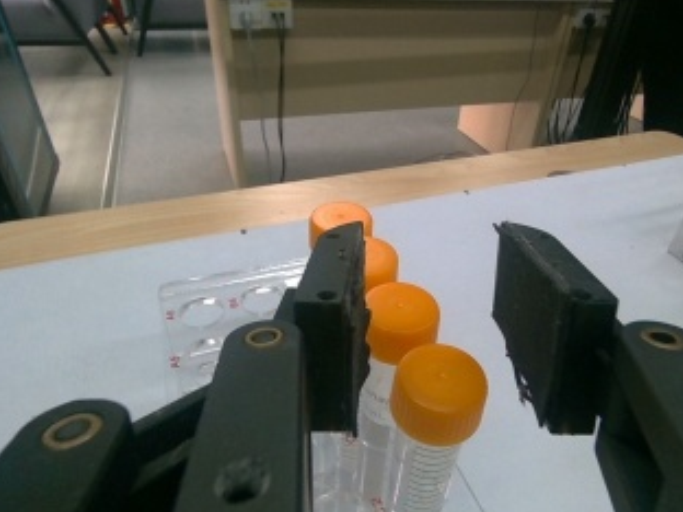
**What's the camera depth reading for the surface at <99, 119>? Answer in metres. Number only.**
2.40

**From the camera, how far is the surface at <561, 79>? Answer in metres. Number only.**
1.67

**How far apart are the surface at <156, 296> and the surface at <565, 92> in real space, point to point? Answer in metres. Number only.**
1.81

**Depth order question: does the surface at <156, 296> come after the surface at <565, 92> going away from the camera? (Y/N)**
N

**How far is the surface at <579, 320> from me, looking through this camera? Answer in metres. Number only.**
0.07

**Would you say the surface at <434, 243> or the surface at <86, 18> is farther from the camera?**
surface at <86, 18>

